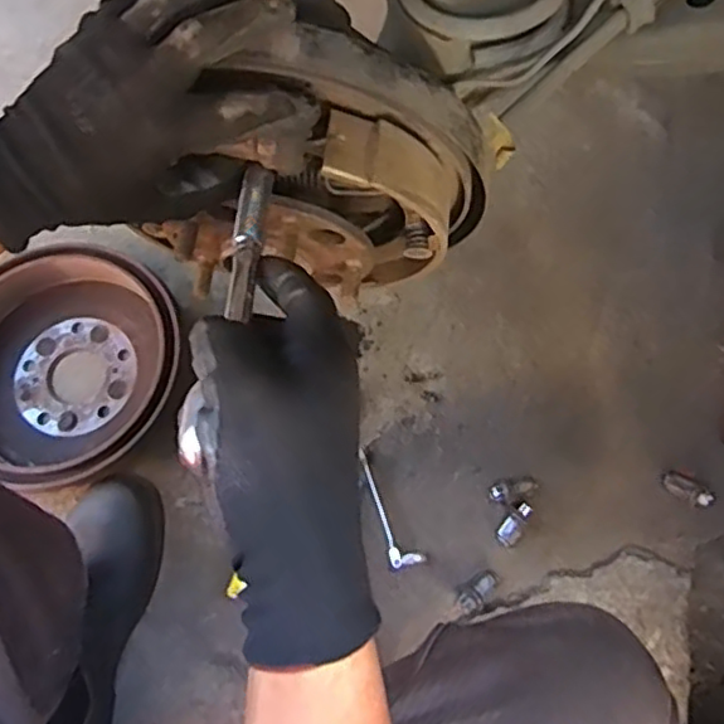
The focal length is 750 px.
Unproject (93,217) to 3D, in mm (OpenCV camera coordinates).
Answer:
(-144, -78, 405)

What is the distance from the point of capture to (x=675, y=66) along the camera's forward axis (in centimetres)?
54.1

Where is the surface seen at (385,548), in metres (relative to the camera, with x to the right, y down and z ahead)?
(0.025, 0.188, 0.769)

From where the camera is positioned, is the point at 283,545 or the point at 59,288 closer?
the point at 283,545

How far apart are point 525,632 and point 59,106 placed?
0.44m

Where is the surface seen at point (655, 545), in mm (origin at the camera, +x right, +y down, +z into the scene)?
(298, 186, 766)

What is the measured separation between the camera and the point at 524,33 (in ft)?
1.74

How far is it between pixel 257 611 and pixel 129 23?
284mm

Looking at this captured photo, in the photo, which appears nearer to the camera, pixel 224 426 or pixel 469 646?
pixel 224 426

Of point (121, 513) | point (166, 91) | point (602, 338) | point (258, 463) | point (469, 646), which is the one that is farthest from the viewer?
point (602, 338)

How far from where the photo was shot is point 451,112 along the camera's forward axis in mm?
422

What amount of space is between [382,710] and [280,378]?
0.453 feet

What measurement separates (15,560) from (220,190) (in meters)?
0.40

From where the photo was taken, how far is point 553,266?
0.90 meters

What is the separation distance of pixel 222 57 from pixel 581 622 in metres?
0.43

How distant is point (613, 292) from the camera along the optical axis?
869mm

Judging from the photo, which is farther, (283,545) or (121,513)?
(121,513)

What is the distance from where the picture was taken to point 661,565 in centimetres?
76.0

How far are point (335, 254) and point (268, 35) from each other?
155 millimetres

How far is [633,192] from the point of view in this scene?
90.6 cm

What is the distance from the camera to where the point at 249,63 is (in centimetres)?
37.7

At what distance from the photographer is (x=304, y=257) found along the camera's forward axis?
0.50 meters

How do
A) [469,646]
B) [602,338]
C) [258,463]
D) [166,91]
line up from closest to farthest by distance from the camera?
[258,463], [166,91], [469,646], [602,338]
